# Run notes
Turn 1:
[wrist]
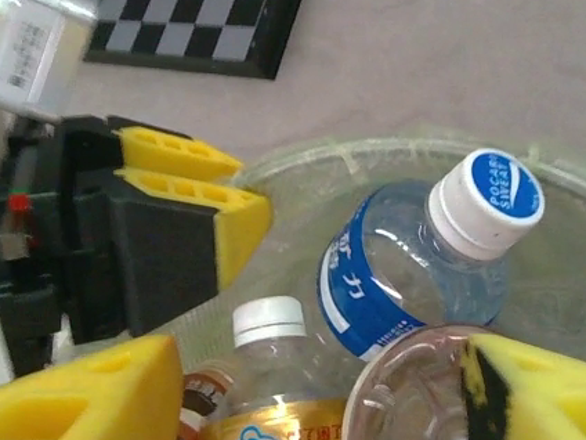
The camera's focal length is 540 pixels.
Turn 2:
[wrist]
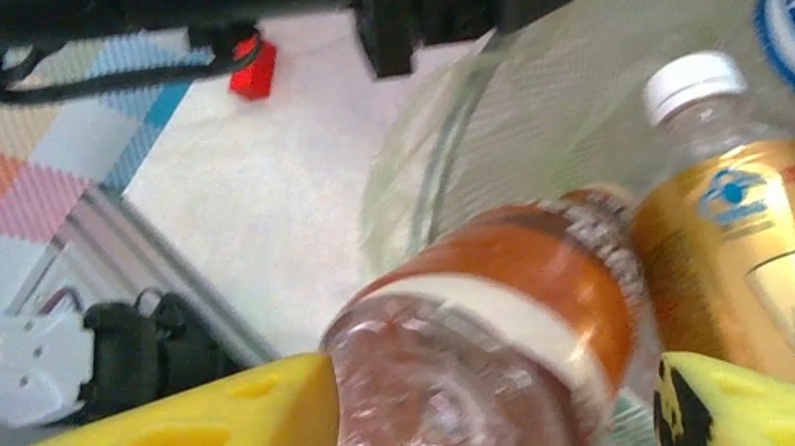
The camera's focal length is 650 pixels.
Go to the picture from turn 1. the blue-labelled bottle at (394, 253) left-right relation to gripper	Right
